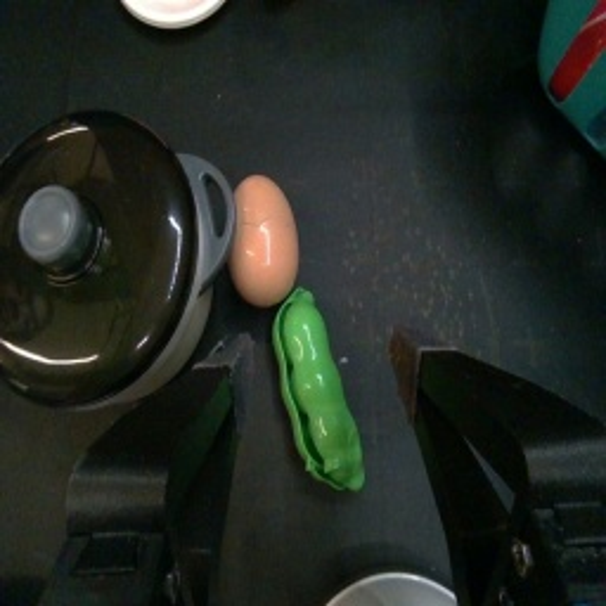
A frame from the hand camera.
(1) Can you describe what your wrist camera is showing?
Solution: My two black gripper fingers are open over a dark, worn tabletop, with a shiny green pea pod between them. A brown egg sits just beyond the pod, beside a grey-handled pot with a dark see-through lid on the left. Parts of a white dish, a teal object and a pale round rim show at the edges.
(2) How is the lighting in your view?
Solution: Dim, with bright reflections on shiny surfaces
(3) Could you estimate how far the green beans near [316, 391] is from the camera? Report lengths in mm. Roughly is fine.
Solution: 199 millimetres
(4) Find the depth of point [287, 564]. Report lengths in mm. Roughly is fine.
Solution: 206 millimetres
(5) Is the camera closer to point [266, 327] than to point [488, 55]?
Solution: yes
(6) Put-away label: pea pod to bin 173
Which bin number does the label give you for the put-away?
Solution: Bin 173
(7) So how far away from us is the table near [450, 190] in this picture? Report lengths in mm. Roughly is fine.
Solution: 256 millimetres
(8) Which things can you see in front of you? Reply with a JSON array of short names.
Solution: ["pot with dark lid", "brown egg", "green pea pod", "white round dish at the top edge", "teal object with a red part", "pale round rim at the bottom edge", "black gripper fingers", "dark tabletop"]
